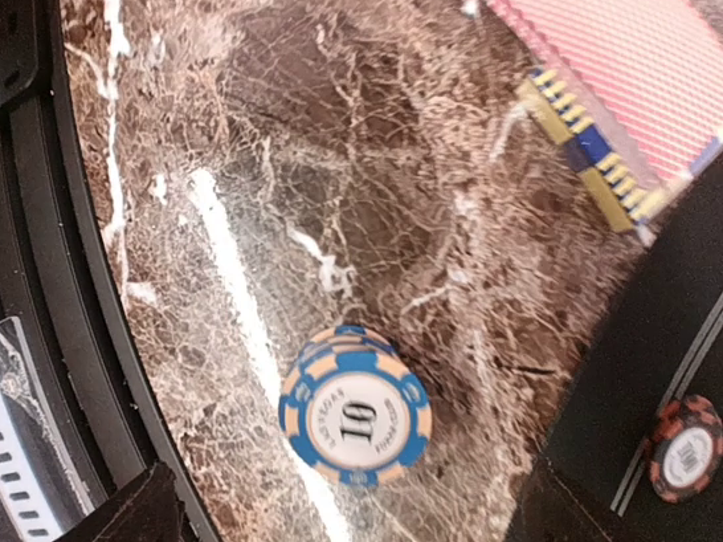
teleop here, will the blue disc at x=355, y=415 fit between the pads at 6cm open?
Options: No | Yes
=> Yes
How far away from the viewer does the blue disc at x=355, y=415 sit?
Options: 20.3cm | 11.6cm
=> 11.6cm
